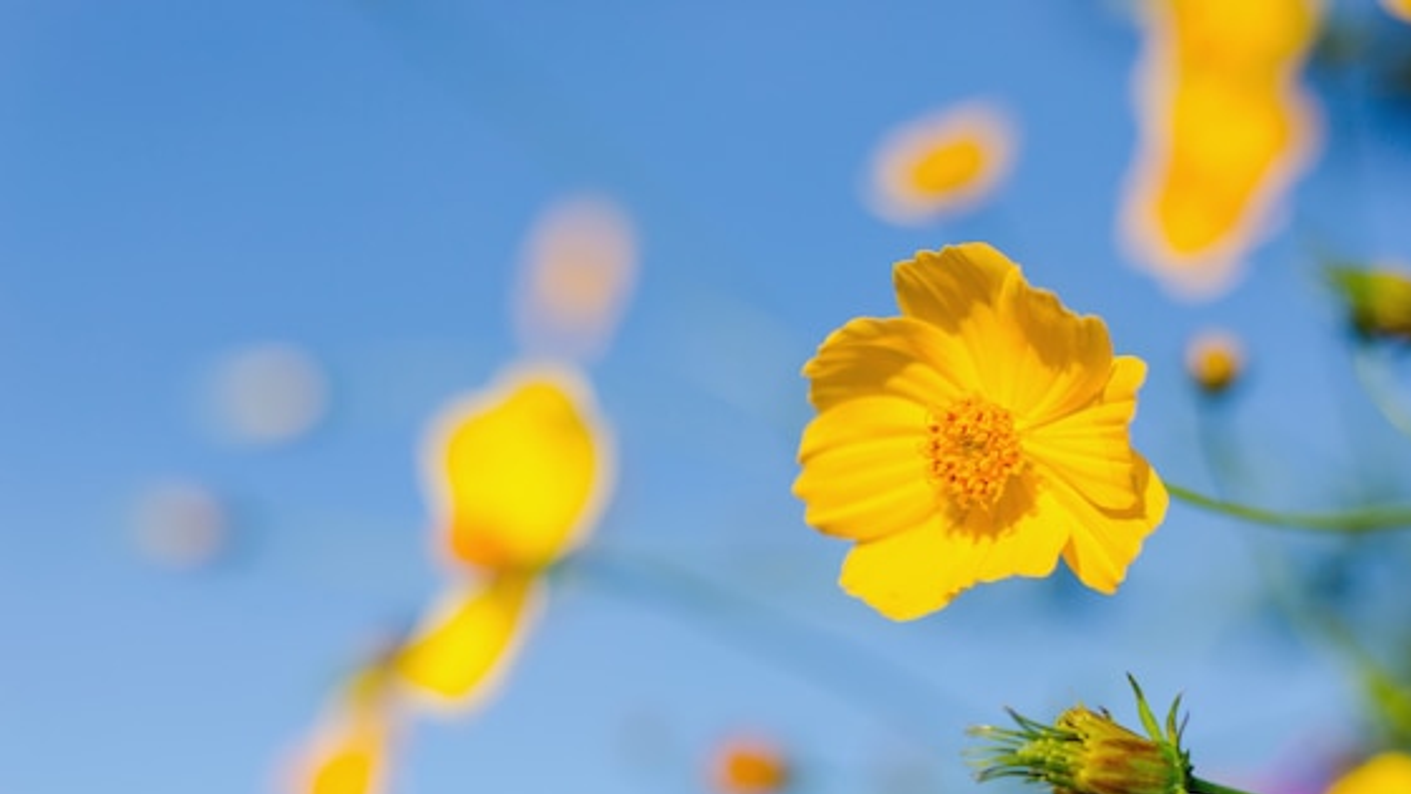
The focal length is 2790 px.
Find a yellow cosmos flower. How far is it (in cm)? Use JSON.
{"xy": [973, 439], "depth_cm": 35.2}
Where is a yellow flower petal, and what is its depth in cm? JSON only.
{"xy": [953, 555], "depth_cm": 34.7}
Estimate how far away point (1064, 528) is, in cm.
34.3
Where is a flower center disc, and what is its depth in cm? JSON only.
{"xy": [973, 452], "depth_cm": 35.0}
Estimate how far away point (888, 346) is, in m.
0.347
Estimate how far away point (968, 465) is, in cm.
34.8
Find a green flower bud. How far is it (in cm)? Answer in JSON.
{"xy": [1097, 762], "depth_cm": 33.7}
